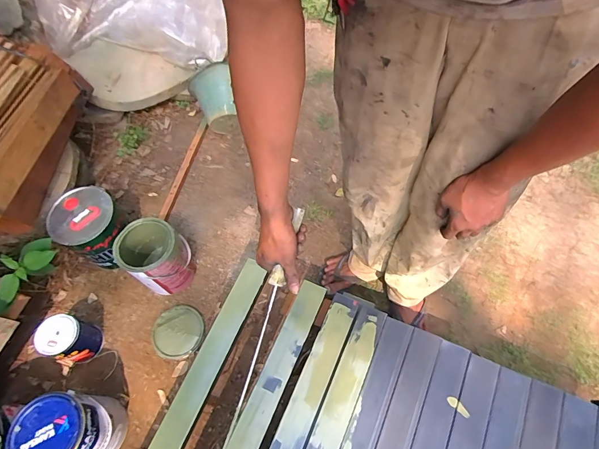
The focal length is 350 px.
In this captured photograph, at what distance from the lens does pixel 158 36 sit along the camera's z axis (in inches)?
57.44

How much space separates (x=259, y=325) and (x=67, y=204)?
653mm

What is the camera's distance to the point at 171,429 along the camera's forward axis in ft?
2.122

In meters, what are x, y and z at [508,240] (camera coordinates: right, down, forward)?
(0.674, 0.055, 1.099)

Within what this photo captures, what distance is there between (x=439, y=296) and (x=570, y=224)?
0.510m

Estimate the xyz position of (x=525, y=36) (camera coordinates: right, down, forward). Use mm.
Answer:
(267, -220, 421)

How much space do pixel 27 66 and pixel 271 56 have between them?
1020 millimetres

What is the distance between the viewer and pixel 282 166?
0.479 metres

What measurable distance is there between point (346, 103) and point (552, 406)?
0.680m

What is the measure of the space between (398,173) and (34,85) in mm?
1047

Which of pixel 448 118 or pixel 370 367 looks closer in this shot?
pixel 448 118

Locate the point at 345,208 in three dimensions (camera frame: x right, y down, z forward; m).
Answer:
(0.159, -0.052, 1.188)

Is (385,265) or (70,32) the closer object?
(385,265)

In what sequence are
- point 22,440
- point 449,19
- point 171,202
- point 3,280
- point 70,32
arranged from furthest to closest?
point 70,32
point 171,202
point 3,280
point 22,440
point 449,19

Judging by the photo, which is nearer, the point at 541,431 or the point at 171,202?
the point at 541,431

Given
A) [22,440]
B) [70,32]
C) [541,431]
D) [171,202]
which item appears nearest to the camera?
[541,431]

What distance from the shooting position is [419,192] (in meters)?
0.684

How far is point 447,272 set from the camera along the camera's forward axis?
0.865 m

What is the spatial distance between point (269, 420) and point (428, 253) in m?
0.474

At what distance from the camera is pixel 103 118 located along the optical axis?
1364 mm

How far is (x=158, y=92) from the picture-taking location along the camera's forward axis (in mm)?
1373

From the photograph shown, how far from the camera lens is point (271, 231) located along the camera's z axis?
1.711ft

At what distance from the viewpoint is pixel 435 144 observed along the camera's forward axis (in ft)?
1.886
